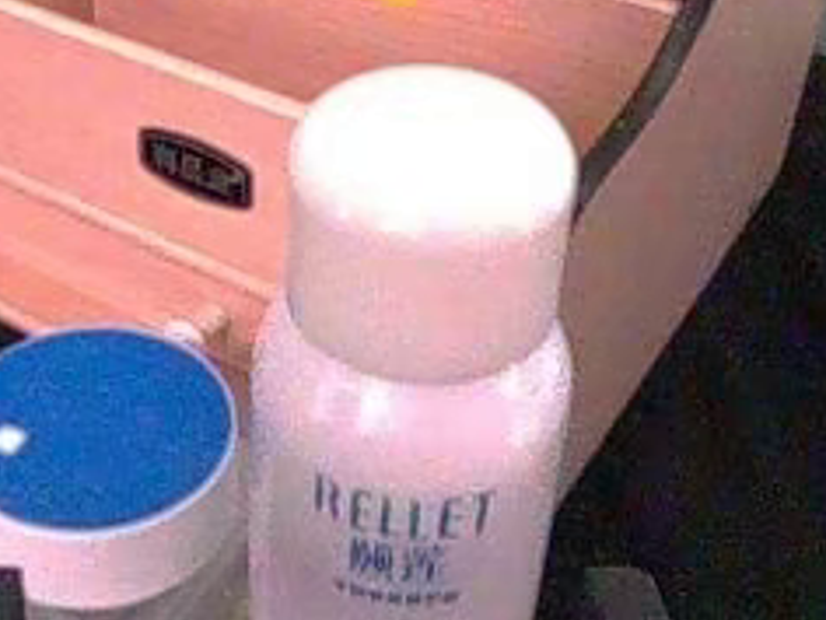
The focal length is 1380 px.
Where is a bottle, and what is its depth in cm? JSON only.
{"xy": [418, 492], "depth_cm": 17.4}
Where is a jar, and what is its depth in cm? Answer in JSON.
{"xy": [85, 513], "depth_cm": 23.5}
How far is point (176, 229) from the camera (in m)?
0.313
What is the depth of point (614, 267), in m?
0.275
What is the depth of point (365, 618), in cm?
18.9
